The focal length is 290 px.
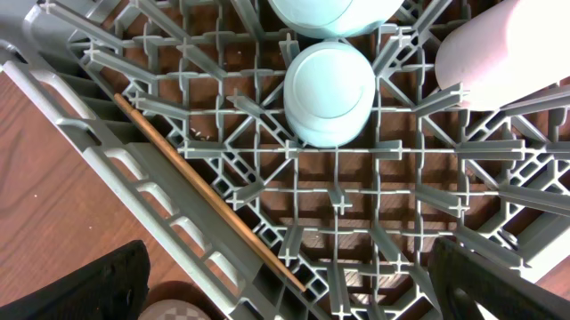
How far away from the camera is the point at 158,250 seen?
314 millimetres

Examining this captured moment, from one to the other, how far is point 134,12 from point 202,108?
12.7 cm

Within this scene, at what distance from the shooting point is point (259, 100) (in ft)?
0.923

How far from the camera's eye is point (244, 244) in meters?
0.273

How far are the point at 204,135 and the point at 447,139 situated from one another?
0.765ft

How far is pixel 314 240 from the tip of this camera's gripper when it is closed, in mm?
206

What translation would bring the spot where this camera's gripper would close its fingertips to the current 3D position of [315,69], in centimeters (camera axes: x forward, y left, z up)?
(8.5, -2.1, 9.0)

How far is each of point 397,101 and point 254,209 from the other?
171mm

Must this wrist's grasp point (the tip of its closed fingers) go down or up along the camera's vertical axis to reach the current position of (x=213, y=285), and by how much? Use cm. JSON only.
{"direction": "down", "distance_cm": 5.5}

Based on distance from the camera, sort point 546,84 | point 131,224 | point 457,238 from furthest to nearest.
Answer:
point 131,224, point 457,238, point 546,84

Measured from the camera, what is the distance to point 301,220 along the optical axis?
293mm

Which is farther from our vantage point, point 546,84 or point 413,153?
point 413,153

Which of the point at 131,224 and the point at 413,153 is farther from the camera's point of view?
the point at 131,224

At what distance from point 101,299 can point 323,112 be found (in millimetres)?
144

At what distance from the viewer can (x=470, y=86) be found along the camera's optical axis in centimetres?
21.2

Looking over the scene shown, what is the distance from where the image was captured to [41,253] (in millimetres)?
332

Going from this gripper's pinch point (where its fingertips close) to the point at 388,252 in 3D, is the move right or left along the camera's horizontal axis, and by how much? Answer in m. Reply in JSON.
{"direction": "right", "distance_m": 0.077}

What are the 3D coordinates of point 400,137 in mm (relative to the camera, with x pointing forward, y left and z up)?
(276, -113, 21)

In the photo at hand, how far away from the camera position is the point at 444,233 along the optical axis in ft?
0.880

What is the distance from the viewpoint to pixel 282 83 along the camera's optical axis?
0.276 metres

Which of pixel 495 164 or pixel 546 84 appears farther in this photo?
pixel 495 164

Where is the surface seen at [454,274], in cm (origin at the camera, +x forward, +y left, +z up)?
(8.3, -5.0, -3.4)

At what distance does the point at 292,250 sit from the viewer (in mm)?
213

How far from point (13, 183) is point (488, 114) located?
509 mm

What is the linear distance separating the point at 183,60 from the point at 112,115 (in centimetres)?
8.8

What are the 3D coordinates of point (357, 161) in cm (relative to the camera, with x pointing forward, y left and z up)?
(28.3, -7.4, -0.3)

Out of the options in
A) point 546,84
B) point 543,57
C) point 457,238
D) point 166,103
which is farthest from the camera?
point 457,238
